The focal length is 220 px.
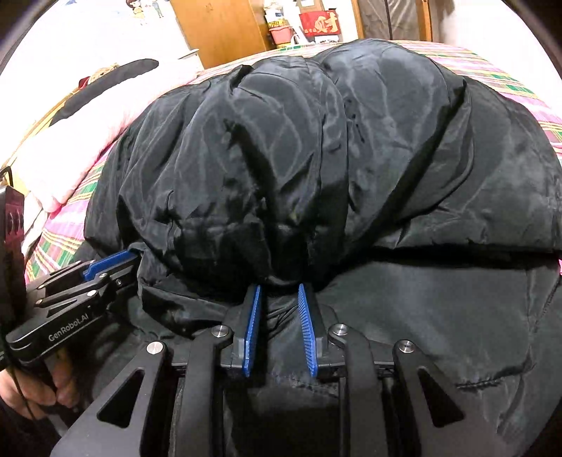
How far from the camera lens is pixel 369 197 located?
102 mm

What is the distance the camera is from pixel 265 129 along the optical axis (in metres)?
0.10

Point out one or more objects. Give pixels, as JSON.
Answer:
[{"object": "jacket", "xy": [351, 140]}]

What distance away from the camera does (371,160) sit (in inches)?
4.04

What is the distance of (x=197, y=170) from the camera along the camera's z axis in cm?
10.1

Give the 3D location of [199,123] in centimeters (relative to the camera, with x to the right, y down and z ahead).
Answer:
(-4.4, -6.1, 10.1)

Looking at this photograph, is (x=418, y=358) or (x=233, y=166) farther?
(x=233, y=166)

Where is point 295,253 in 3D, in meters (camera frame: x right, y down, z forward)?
(0.008, 0.009, 0.107)

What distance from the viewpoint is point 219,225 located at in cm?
10.0

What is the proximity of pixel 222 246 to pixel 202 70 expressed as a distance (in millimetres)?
1411

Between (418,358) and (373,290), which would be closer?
(418,358)

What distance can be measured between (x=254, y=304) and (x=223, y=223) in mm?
41

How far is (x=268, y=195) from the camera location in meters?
0.10

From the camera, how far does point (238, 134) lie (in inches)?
3.88

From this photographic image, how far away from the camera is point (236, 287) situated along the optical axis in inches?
4.56

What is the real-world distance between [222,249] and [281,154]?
54mm

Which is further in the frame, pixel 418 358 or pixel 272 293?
pixel 272 293

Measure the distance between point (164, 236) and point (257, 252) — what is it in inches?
2.19
